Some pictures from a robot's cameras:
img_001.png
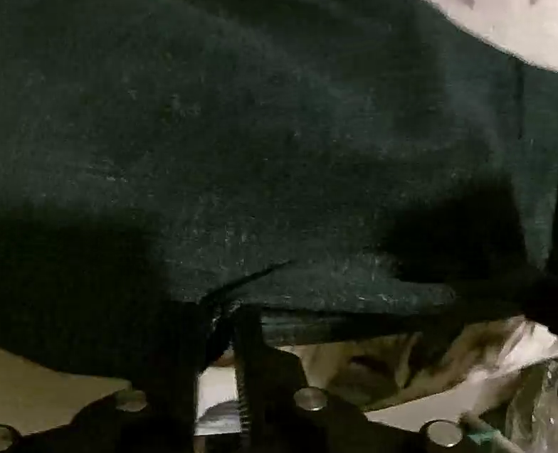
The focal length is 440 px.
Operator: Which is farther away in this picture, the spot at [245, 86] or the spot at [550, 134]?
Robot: spot at [550, 134]
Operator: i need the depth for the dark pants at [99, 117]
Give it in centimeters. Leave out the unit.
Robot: 13.9
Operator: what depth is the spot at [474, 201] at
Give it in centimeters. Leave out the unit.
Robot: 18.3
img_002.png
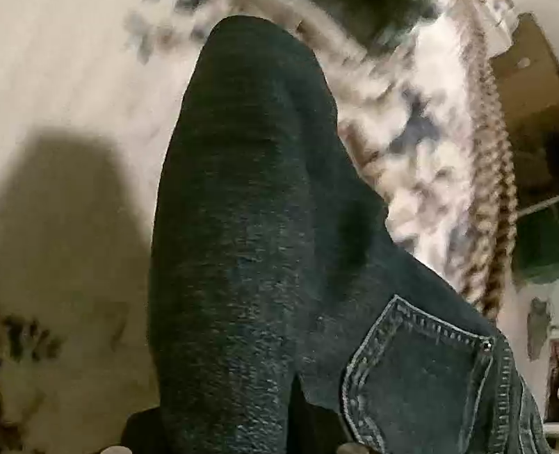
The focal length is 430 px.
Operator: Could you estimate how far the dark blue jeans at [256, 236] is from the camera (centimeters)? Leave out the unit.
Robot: 12.0
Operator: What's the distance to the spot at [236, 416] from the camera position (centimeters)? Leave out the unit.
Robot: 9.0
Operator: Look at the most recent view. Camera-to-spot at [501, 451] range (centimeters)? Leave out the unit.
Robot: 22.4
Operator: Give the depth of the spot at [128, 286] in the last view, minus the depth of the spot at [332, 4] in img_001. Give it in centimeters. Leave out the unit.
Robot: 9.9
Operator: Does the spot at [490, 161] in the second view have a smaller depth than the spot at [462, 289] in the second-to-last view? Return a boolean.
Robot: False
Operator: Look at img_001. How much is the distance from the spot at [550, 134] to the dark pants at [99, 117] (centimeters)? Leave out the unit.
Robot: 21.9
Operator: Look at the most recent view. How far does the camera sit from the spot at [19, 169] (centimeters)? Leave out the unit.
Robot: 22.9
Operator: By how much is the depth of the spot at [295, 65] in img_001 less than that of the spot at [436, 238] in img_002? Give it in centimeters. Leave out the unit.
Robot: 34.4
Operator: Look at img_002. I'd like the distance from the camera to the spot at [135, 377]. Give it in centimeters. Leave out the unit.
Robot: 25.5
